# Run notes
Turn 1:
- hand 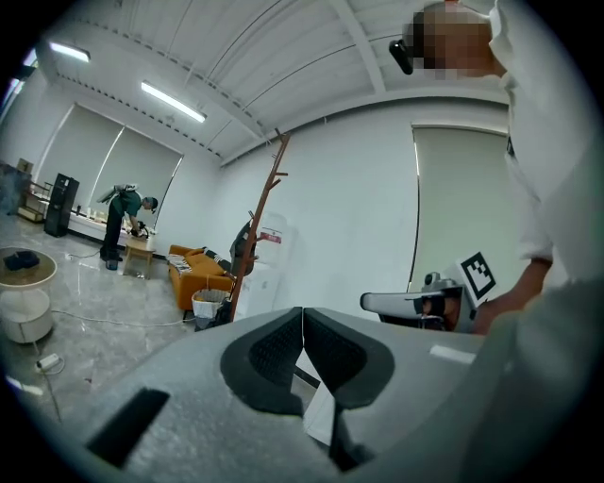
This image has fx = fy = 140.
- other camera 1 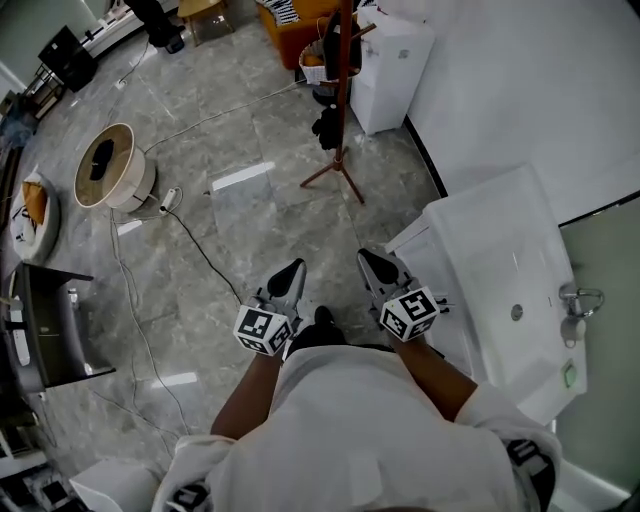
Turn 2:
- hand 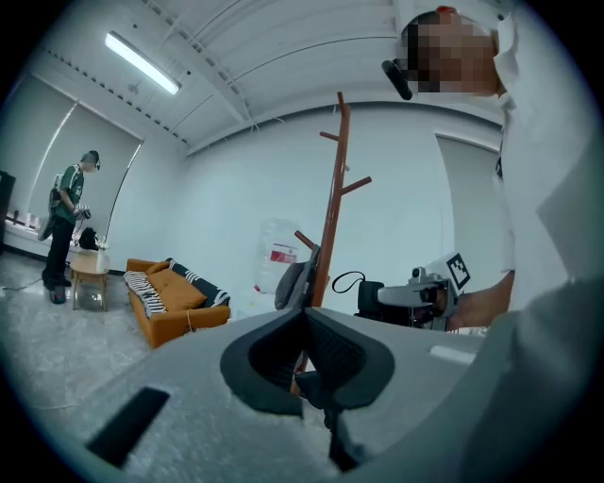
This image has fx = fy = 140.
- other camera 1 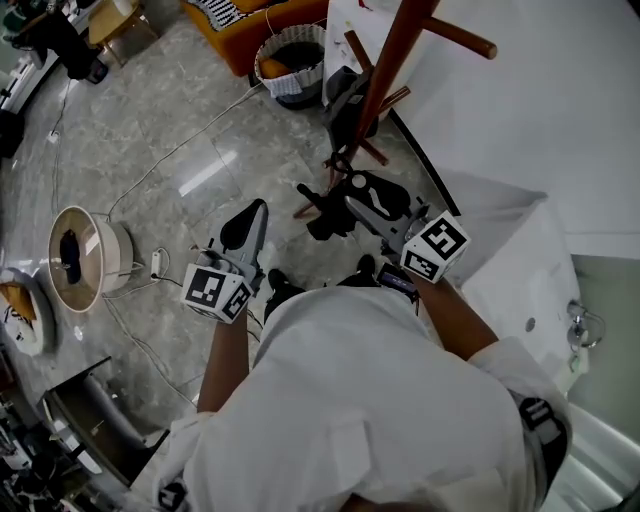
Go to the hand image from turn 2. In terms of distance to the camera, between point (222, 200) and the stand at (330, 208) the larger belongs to point (222, 200).
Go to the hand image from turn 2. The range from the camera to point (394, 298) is 17.1cm.
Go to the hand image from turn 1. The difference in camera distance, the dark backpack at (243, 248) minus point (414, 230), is -13.4cm.
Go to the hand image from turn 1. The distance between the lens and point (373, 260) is 92.9cm.
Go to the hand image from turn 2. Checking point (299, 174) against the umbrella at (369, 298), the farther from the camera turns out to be point (299, 174).
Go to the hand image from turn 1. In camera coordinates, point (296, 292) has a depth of 118.7cm.
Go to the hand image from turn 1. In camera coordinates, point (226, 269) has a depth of 179.0cm.
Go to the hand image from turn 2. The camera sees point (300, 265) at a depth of 36.3cm.
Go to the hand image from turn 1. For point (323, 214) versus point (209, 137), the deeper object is point (209, 137).
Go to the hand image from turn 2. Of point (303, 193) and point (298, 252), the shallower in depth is point (298, 252).
